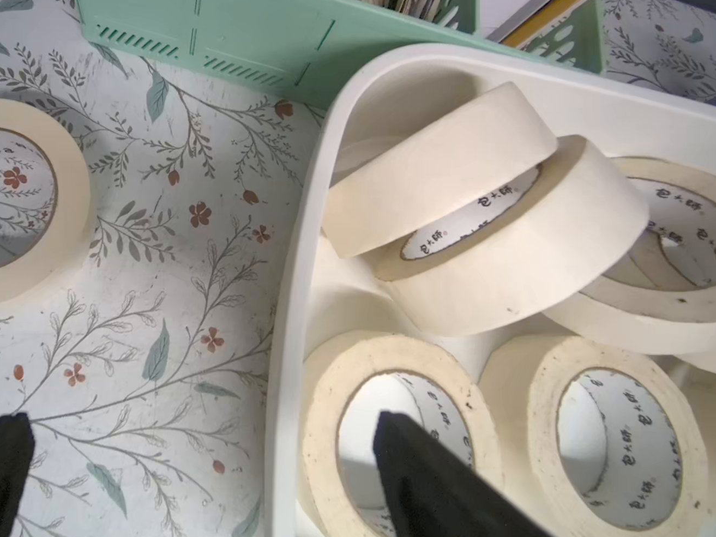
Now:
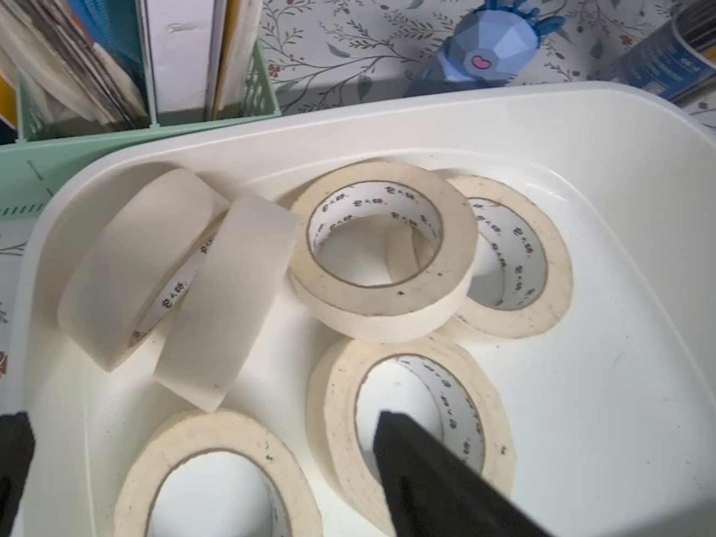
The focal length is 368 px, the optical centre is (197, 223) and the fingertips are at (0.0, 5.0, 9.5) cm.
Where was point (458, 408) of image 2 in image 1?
[648, 447]
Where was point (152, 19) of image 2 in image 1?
out of view
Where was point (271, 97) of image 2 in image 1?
[593, 59]
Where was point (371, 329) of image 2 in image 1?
[618, 329]
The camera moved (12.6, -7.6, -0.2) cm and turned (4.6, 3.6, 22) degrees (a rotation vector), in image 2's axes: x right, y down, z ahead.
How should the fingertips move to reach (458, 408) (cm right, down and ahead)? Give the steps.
Match in image 1: (648, 447)
Lens distortion: small
Corrected for the turn = (648, 447) rotated by (-4.6, -3.6, -22) degrees = (659, 292)
Parallax in x = 659 - 458 = 201 px
Pixels from centre = 659 - 197 = 462 px
Depth = (focal length × move right - pixels from centre × move ahead) / parallax = (368 × 12.6 - 462 × (-0.2)) / 201 = (4636.8 - (-92.4)) / 201 = 4729.2 / 201 = 23.5 cm
Right of the camera ≈ 16.7 cm
Down from the camera ≈ 11.1 cm
From the fingertips = (right, down, depth) - fingertips = (16.7, 11.1, 23.5) - (0.0, 5.0, 9.5) = (16.7, 6.1, 14.0) cm
Between the fingers? no
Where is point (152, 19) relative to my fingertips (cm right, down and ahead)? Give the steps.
Match in image 1: out of view, so can't triangulate
Depth by eye ≈ 21.5 cm
Right of the camera ≈ -2.6 cm
Down from the camera ≈ -11.2 cm
From the fingertips = (right, down, depth) - fingertips = (-2.6, -11.2, 21.5) - (0.0, 5.0, 9.5) = (-2.6, -16.2, 12.0) cm
Between the fingers? no
